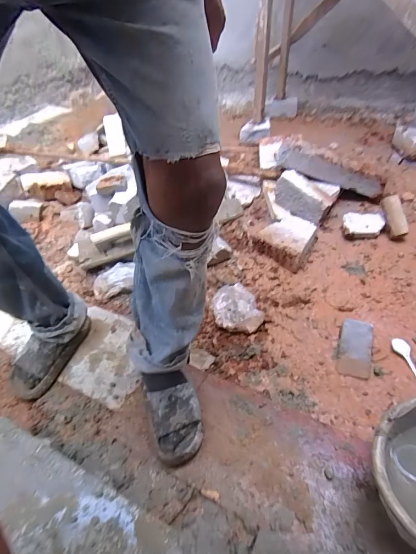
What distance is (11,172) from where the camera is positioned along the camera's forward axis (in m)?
1.748

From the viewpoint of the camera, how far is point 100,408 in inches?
29.65

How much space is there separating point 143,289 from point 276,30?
6.579 feet

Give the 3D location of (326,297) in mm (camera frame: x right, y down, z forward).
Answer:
(352, 70, 1022)

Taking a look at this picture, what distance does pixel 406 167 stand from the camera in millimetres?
1586

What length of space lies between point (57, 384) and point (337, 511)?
680mm

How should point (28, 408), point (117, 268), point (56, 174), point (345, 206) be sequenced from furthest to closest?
point (56, 174), point (345, 206), point (117, 268), point (28, 408)

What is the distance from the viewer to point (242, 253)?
1184 mm

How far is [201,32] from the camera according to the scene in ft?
1.428

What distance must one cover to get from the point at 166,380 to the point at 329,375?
0.399 metres

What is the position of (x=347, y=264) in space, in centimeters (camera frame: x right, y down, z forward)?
(44.7, -3.0, 112.1)

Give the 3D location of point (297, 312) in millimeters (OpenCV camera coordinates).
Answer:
(259, 112, 980)

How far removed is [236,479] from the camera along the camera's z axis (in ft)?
2.015

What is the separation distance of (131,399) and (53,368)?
228mm

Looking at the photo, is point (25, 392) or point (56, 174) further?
point (56, 174)

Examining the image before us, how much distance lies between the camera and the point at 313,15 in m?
2.103

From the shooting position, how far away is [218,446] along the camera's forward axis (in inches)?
26.34

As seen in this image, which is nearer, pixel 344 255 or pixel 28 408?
pixel 28 408

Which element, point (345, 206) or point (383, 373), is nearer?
point (383, 373)

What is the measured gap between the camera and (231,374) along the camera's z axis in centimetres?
82.2

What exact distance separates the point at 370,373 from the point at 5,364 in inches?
37.70

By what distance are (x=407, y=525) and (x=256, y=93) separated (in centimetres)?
191.5

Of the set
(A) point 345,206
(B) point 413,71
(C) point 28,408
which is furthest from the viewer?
(B) point 413,71
